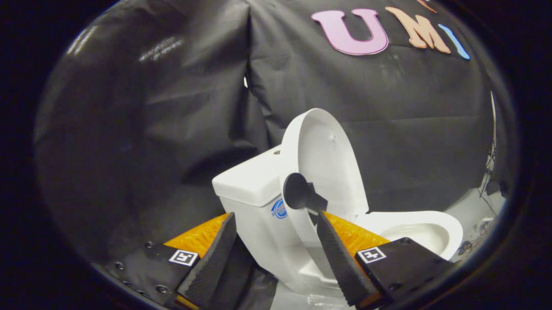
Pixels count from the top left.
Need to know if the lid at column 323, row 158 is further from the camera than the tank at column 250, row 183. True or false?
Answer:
True
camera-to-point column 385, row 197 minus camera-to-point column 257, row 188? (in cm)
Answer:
43.5 cm
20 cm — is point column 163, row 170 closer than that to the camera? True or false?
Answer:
False
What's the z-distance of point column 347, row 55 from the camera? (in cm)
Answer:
52.6 cm
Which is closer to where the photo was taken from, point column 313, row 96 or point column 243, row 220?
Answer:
Point column 243, row 220
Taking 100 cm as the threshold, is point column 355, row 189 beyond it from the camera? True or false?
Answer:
False
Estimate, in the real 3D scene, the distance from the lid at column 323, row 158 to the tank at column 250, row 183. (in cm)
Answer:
23.7 cm
